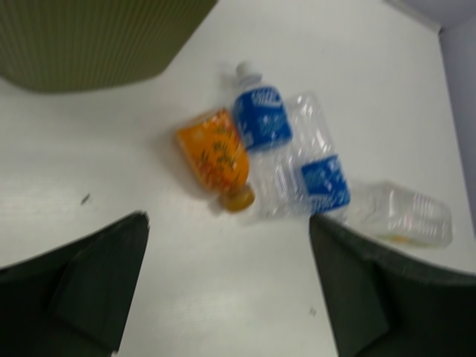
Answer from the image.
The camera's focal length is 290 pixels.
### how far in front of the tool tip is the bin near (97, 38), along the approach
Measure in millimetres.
Roughly 154 millimetres ahead of the tips.

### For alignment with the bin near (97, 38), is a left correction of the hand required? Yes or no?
Yes

